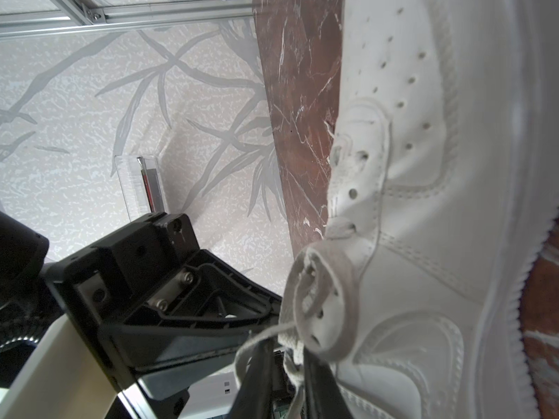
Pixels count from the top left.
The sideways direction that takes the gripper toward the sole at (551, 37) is right.
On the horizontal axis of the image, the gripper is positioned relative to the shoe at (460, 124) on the left.
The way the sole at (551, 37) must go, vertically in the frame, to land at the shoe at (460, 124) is down.
